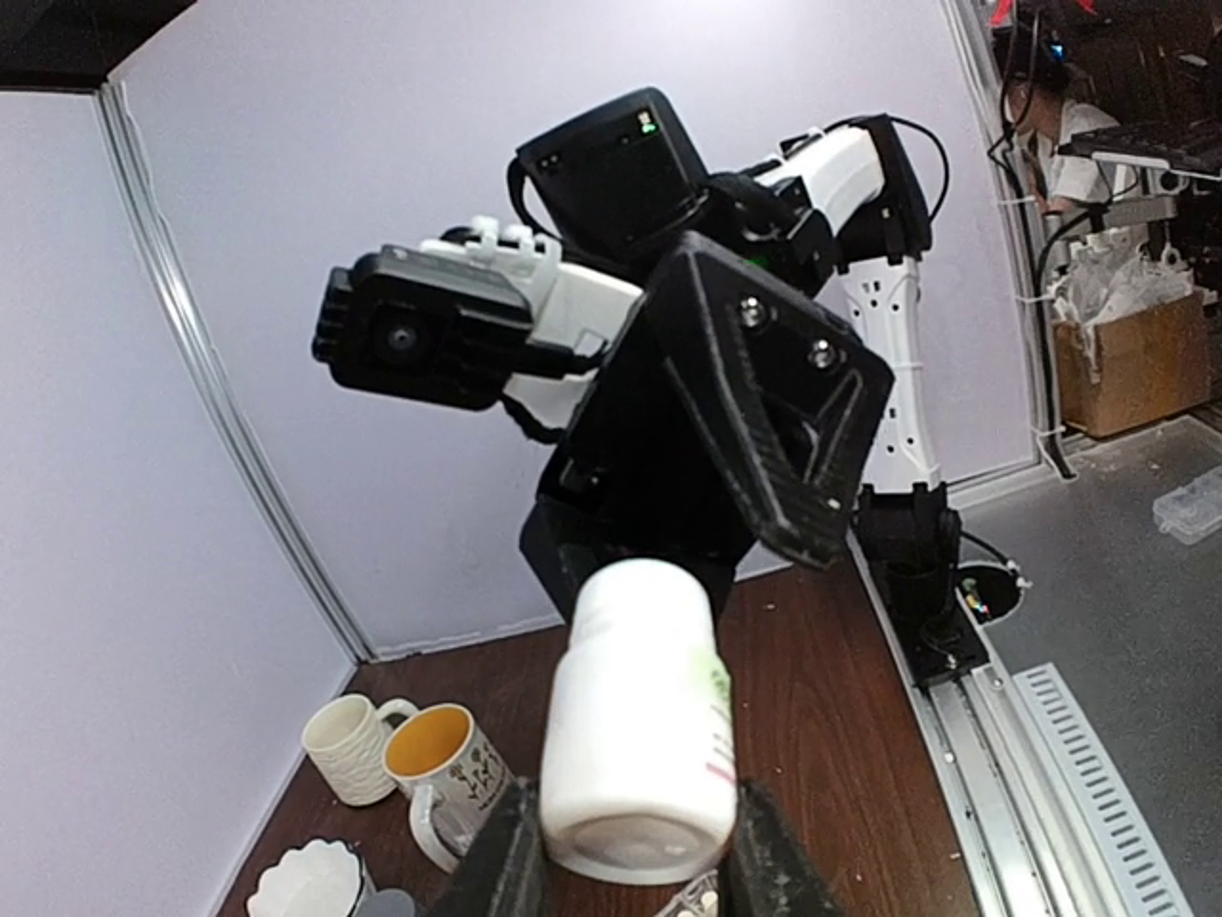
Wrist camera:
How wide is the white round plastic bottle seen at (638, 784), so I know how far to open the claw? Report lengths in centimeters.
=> 2.7 centimeters
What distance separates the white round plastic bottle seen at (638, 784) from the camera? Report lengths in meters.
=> 0.074 meters
